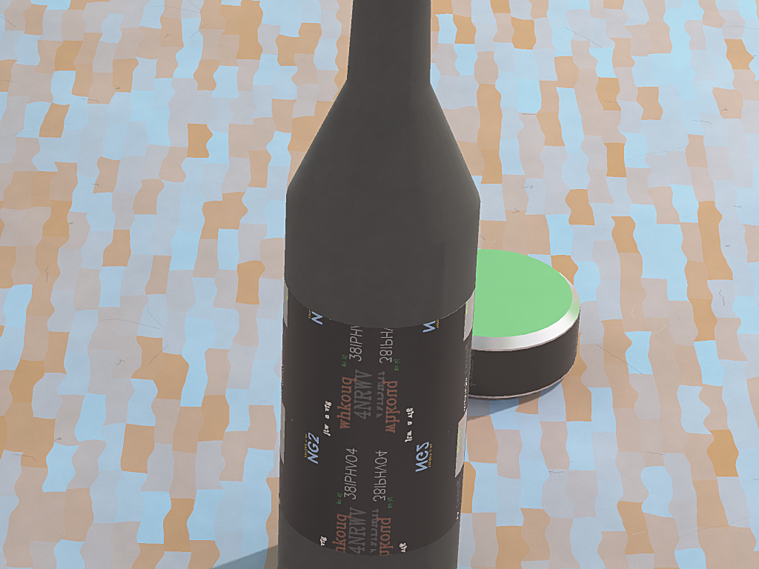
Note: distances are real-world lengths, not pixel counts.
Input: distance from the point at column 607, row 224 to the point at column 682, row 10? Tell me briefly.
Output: That's roughly 0.25 meters.
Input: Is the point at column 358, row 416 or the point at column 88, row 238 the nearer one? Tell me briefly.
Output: The point at column 358, row 416 is closer.
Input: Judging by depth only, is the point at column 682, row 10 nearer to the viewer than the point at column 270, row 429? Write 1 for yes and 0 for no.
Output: 0
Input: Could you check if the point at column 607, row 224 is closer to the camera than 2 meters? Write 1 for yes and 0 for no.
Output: 1
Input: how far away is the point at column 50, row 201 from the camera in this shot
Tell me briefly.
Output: That's 1.51 meters.
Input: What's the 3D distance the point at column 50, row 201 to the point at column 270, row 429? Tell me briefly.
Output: Around 0.23 meters, point to point.
